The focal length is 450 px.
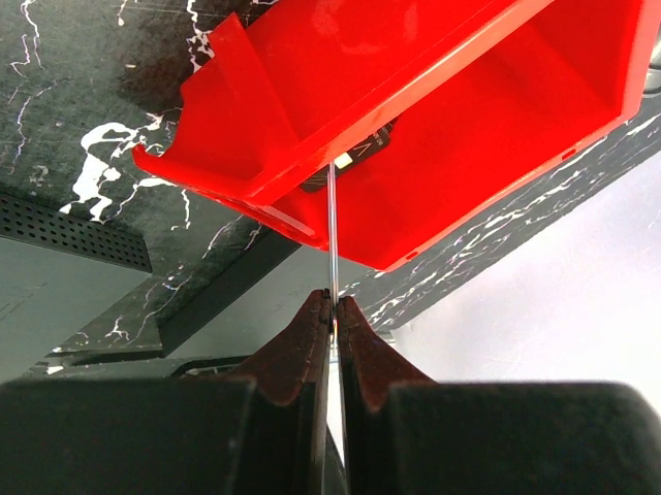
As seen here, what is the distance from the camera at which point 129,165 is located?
0.211 meters

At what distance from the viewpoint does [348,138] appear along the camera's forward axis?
13.1cm

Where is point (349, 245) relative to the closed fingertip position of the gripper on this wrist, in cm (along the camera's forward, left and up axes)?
(9.5, -1.0, 2.0)

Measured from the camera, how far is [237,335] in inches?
14.81

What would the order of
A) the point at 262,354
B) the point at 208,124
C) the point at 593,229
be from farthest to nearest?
the point at 593,229 > the point at 208,124 > the point at 262,354

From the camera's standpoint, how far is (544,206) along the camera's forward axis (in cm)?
49.9

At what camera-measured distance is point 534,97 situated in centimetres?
21.1

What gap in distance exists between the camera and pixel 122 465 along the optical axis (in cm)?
3.0

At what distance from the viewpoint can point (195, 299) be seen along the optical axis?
34.3 cm

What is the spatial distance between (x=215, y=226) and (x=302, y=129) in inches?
6.23

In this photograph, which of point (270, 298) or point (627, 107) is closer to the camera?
point (627, 107)

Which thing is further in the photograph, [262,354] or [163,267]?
[163,267]

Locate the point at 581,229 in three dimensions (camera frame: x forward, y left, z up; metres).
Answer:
(0.567, -0.325, 0.023)

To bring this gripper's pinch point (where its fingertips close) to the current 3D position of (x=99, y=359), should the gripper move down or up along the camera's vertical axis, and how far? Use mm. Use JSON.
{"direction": "down", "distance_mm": 74}

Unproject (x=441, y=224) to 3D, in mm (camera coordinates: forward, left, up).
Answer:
(223, -56, 12)

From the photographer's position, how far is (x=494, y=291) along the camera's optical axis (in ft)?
2.073

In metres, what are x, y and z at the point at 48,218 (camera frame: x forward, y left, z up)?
(0.208, 0.131, 0.014)

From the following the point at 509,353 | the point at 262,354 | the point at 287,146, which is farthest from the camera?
the point at 509,353

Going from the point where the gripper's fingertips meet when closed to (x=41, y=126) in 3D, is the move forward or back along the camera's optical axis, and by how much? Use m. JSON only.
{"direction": "forward", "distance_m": 0.028}

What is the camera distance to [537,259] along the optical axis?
0.598m

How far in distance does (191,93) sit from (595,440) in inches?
7.09

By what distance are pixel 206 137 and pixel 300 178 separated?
0.147 feet

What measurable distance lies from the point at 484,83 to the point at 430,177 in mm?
55

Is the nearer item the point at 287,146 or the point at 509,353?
the point at 287,146

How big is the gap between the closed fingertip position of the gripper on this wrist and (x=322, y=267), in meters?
0.180

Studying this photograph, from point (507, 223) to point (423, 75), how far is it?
412 mm

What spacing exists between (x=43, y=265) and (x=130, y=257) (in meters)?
0.043
